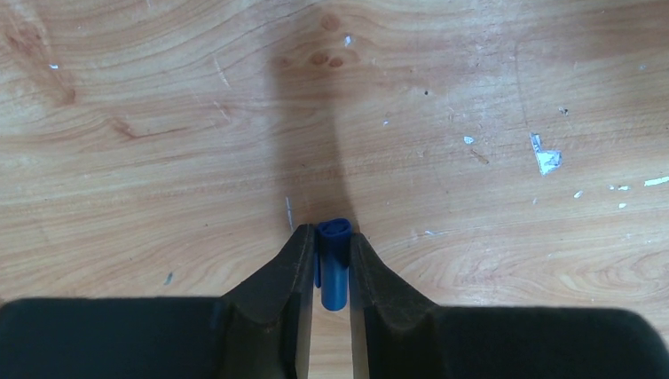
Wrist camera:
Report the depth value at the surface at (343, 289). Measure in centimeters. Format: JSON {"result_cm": 15.2}
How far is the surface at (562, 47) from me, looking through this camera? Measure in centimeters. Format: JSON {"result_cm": 11.1}
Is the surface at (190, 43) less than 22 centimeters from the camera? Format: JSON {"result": true}
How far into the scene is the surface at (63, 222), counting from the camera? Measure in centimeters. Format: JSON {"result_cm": 15.2}
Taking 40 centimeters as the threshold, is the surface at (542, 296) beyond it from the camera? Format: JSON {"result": false}
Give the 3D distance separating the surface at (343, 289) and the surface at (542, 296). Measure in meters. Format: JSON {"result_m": 0.087}
